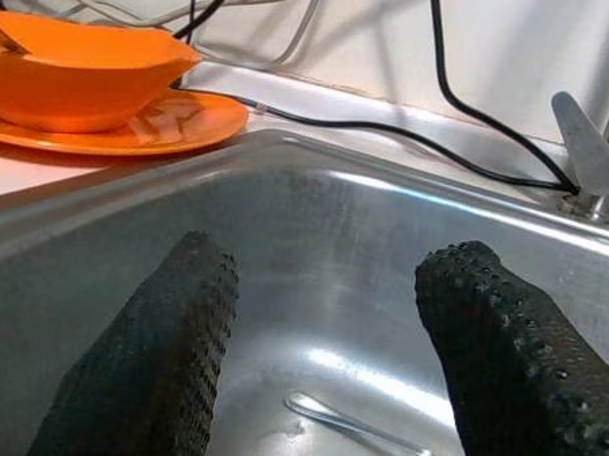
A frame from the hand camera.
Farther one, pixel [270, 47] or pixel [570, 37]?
Pixel [270, 47].
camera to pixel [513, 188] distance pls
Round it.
44 cm.
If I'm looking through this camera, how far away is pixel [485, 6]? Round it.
45 cm.
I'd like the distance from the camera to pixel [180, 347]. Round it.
7 cm.
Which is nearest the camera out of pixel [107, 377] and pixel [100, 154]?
Pixel [107, 377].
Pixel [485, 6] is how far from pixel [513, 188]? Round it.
16 cm.
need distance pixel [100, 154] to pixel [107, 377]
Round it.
30 cm.
